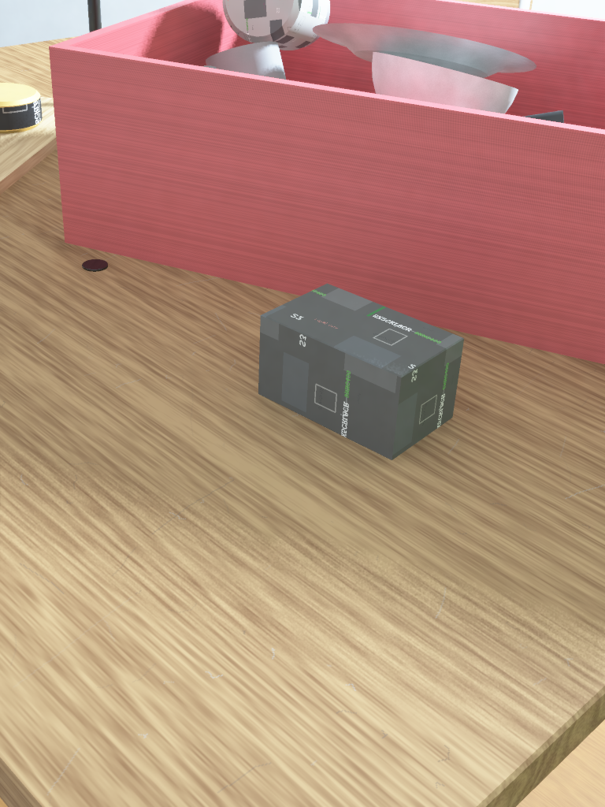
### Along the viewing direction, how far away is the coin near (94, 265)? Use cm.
I'd say 87.3 cm.

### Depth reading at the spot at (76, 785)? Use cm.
Roughly 43.5 cm.

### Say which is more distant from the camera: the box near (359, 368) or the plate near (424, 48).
That's the plate.

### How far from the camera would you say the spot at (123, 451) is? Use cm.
Roughly 64.5 cm.

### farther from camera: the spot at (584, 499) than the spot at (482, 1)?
Nope

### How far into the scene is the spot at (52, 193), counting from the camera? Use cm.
It's 101.6 cm away.

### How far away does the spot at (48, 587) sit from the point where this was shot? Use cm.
53.7 cm, roughly.

